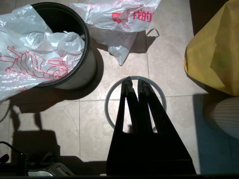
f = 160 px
Looking through the camera, the new bag @ (14, 62) is about 43.0 cm away.
Looking through the camera, the full trash bag @ (118, 14) is about 41.3 cm away.
Looking through the camera, the point at (184, 57) is about 66.0 cm away.
Looking through the camera, the big yellow bag @ (220, 54) is about 48.2 cm away.
